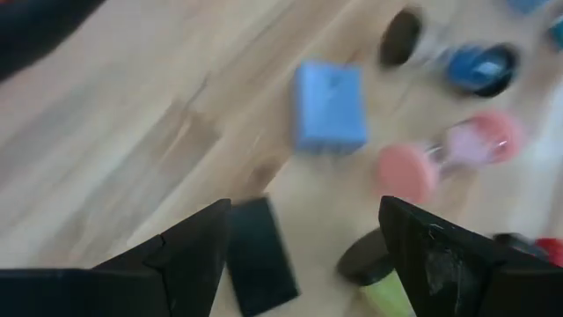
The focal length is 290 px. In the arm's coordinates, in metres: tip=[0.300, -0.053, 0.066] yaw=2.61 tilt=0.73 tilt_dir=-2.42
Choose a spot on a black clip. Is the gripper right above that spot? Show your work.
Black clip: pixel (259, 256)
Where the gripper would land: (272, 228)
Gap right in the picture ≈ -0.006 m
Gap up in the picture ≈ -0.015 m
Picture right, in the arm's axes = (cos(yaw), sin(yaw)) = (cos(2.61), sin(2.61)) = (-0.862, 0.507)
Picture up, in the arm's axes = (-sin(yaw), cos(yaw)) = (-0.507, -0.862)
Move = gap right × picture right + gap up × picture up = -0.006 × (-0.862, 0.507) + (-0.015) × (-0.507, -0.862) = (0.013, 0.010) m
Goal = tip + move = (0.300, -0.053) + (0.013, 0.010) = (0.313, -0.043) m
Distance to move = √(0.013² + 0.010²) = 0.016 m
Lined up (within 0.02 m)? 0.016 < 0.02, so yes
